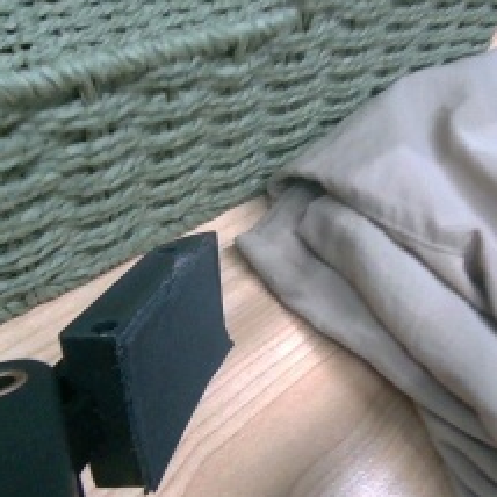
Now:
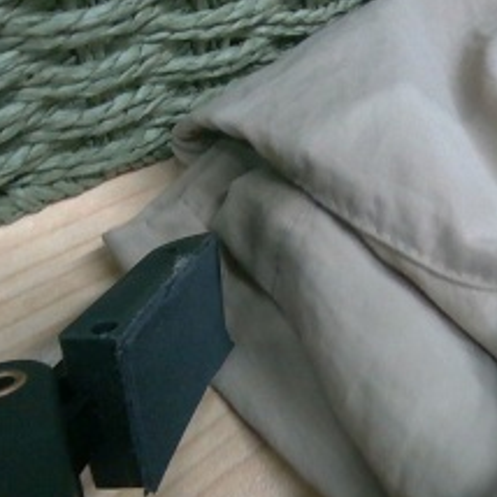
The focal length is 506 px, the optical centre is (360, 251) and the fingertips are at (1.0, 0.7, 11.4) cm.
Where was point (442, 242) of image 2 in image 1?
[428, 228]
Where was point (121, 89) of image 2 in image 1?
[245, 157]
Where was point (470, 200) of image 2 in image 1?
[442, 206]
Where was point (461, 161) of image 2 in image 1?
[436, 185]
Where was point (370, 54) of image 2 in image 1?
[381, 127]
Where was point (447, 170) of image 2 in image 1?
[428, 190]
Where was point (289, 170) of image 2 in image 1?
[343, 195]
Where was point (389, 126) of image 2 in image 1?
[395, 168]
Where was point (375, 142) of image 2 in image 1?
[388, 177]
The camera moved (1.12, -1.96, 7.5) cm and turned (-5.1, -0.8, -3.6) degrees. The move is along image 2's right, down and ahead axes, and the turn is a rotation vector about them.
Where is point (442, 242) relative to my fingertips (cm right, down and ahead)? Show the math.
In image 1: (428, 228)
Lens distortion: small
Without the rotation = (428, 228) rotated by (5.1, 0.8, 3.6) degrees = (439, 187)
Disparity in y = 187 - 242 = -55 px
Pixels from centre = 187 - 251 = -64 px
Depth = (focal length * move down - pixels from centre * move ahead) / disparity = (506 * (-1.96) - (-64) * 7.5) / (-55) = (-991.76 - (-480)) / (-55) = -511.76 / (-55) = 9.3 cm
Right of the camera = (x - centre x) * depth / focal length = (442 - 360) * 9.3 / 506 = 1.5 cm
Down from the camera = (y - centre y) * depth / focal length = (242 - 251) * 9.3 / 506 = -0.2 cm
Offset = (right, down, depth) - fingertips = (1.5, -0.2, 9.3) - (1.0, 0.7, 11.4) = (0.5, -0.9, -2.1) cm
Between the fingers? maybe
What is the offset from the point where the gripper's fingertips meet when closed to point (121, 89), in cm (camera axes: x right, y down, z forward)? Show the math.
In image 1: (245, 157)
Lens distortion: small
Without the rotation = (245, 157) rotated by (5.1, 0.8, 3.6) degrees = (258, 103)
Disparity in x = 258 - 121 = 137 px
Pixels from centre = 258 - 360 = -102 px
Depth = (focal length * move right - pixels from centre * move ahead) / disparity = (506 * 1.12 - (-102) * 7.5) / 137 = (566.72 - (-765)) / 137 = 1331.72 / 137 = 9.7 cm
Right of the camera = (x - centre x) * depth / focal length = (121 - 360) * 9.7 / 506 = -4.6 cm
Down from the camera = (y - centre y) * depth / focal length = (89 - 251) * 9.7 / 506 = -3.1 cm
Offset = (right, down, depth) - fingertips = (-4.6, -3.1, 9.7) - (1.0, 0.7, 11.4) = (-5.6, -3.8, -1.7) cm
Between the fingers? no
